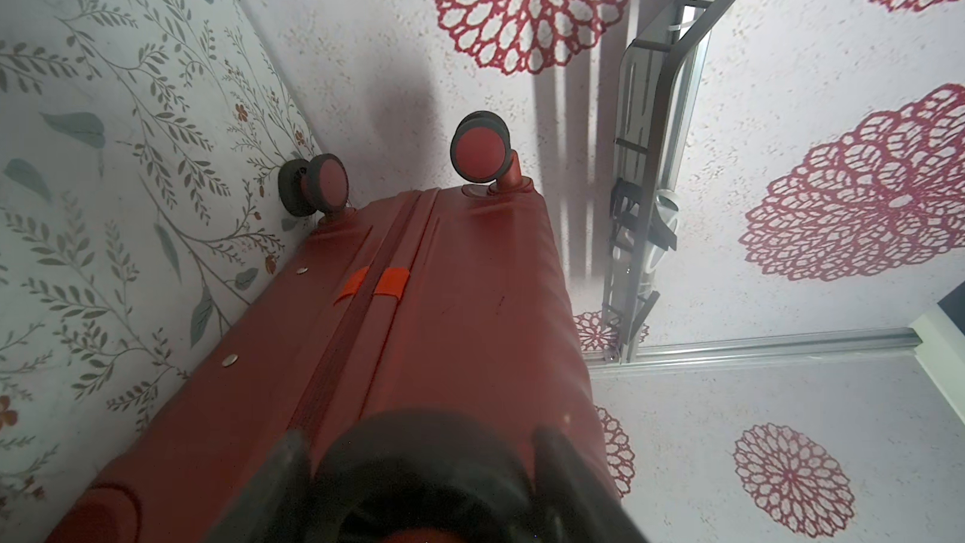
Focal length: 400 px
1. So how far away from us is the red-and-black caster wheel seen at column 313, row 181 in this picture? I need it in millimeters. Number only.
377
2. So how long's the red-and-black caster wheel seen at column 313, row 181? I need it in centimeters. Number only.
6.7
